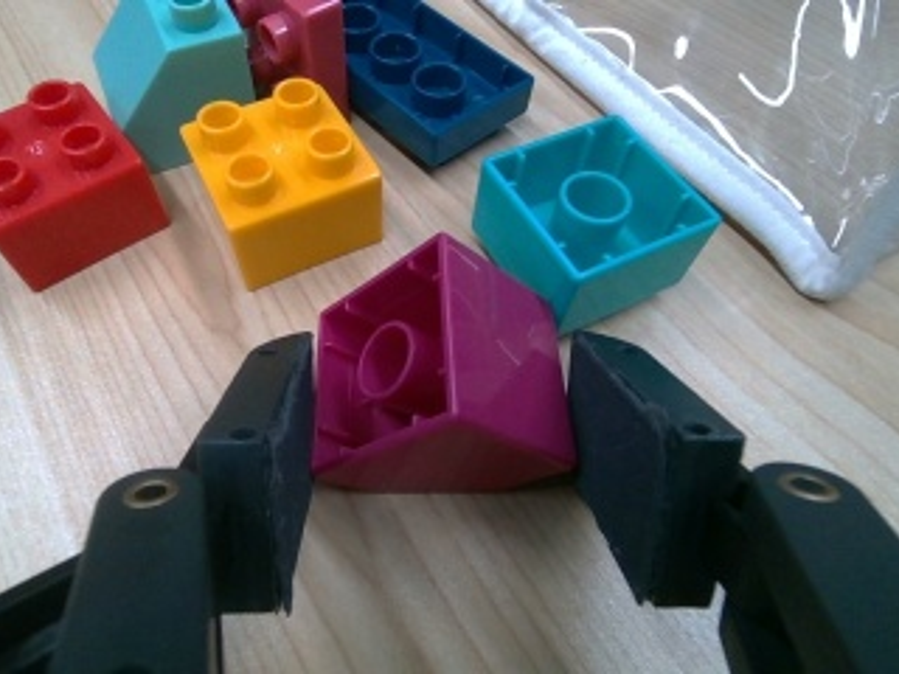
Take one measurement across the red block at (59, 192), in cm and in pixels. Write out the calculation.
True size ≈ 3.5 cm
Edges: (15, 108), (94, 260)
Size in pixels = √((94 − 15)² + (260 − 108)²) = 171 px
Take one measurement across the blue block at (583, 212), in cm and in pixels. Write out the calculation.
True size ≈ 3.7 cm
Edges: (525, 146), (654, 291)
Size in pixels = √((654 − 525)² + (291 − 146)²) = 194 px
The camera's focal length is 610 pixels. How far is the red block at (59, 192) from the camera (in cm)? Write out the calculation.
Depth = focal length × true size / size in pixels = 610 × 3.5 / 171 = 12.5 cm
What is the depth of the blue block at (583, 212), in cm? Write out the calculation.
Depth = focal length × true size / size in pixels = 610 × 3.7 / 194 = 11.6 cm
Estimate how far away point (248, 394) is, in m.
0.076
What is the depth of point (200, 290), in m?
0.127
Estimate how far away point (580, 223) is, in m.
0.109
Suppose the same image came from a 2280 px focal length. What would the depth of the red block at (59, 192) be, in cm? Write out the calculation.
Depth = focal length × true size / size in pixels = 2280 × 3.5 / 171 = 46.7 cm
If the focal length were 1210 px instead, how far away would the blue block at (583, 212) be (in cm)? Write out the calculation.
Depth = focal length × true size / size in pixels = 1210 × 3.7 / 194 = 23.1 cm
